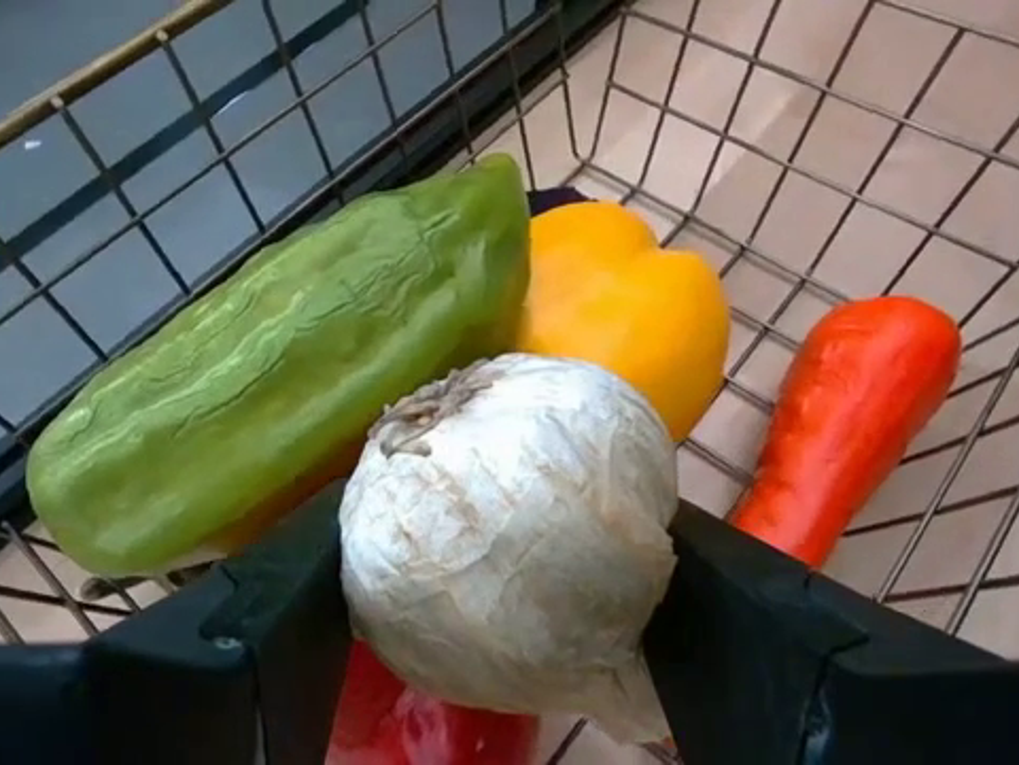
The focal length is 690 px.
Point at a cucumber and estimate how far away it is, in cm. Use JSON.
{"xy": [211, 428], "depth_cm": 13.4}
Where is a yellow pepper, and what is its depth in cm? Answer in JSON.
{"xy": [627, 309], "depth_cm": 18.2}
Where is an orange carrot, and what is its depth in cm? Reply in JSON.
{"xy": [877, 362], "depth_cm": 21.0}
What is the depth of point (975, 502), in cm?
21.6
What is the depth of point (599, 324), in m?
0.18
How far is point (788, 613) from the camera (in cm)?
6.5
